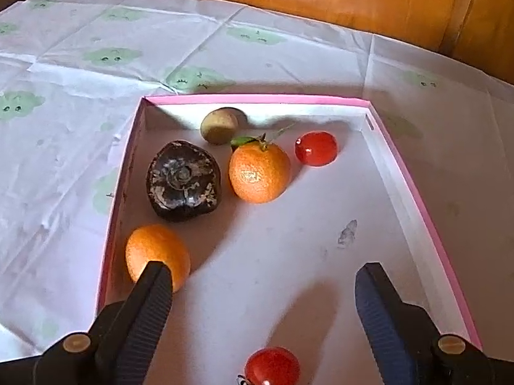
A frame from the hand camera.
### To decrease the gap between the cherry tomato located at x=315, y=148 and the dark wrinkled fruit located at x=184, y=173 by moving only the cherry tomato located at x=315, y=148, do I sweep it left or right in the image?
left

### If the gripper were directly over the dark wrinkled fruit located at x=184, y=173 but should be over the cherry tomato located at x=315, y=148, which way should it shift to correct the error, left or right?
right

